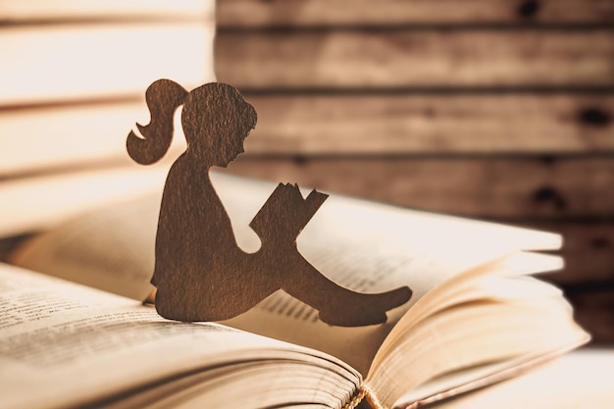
> From this vantage point, how far off is pixel (482, 265), in inches? A rough figure will do.
14
> Which one is closer up, pixel (358, 216) or pixel (183, 166)?
pixel (183, 166)
> Compute the depth of the brown cut-out figure at (207, 227) in camera coordinates. Use inches. A rough figure will do.
13
> Kindly provide the distance between pixel (358, 216) and pixel (183, 166). Use inches. A rough figure will do.
5
> How far into the scene is pixel (214, 207), counting from the camera, in inches? A rough figure will do.
13
